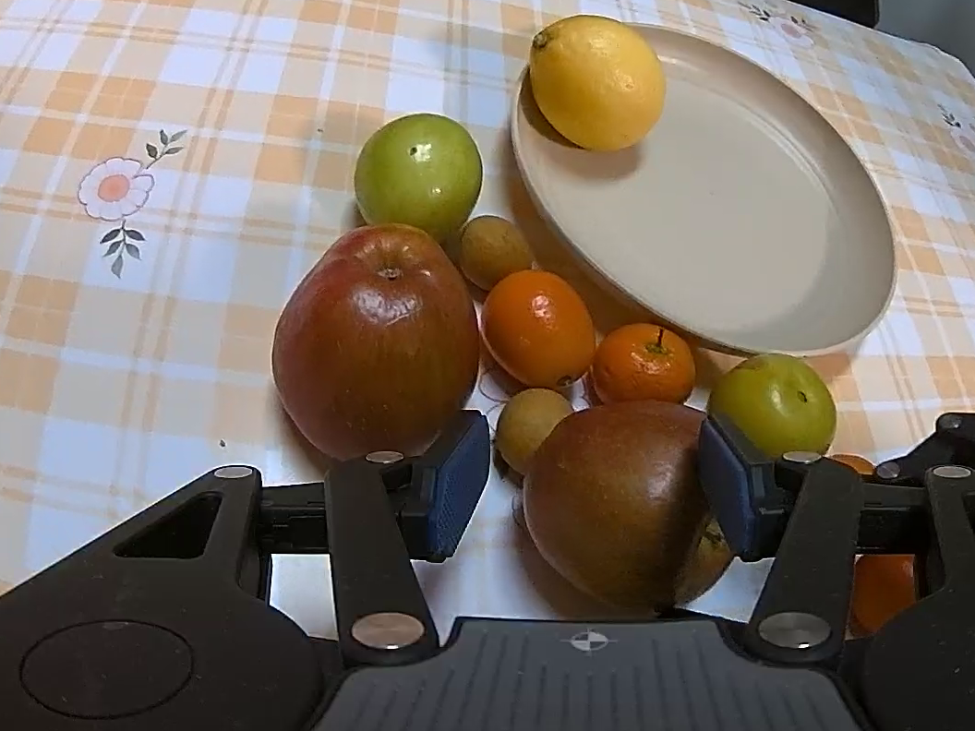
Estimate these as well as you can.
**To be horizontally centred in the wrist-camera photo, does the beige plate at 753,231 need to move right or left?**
Left.

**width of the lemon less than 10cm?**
Yes.

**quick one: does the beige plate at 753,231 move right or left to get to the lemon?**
Left.

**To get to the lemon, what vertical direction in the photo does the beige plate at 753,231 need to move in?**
Up.

